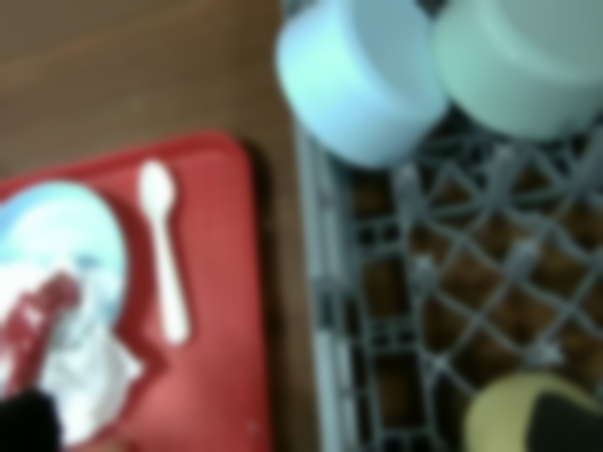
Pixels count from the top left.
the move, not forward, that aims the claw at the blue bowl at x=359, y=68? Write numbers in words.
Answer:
four centimetres to the right / four centimetres up
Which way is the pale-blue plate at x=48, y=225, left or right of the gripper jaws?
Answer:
left
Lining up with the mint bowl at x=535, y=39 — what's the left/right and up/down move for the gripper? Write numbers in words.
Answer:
thirteen centimetres to the right / five centimetres up
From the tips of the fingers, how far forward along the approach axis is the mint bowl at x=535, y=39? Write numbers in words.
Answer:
twenty-one centimetres
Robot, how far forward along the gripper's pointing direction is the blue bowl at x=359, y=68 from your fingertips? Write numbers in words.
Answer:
twenty-one centimetres
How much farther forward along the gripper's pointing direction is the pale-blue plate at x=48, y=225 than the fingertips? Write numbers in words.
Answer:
thirty-five centimetres
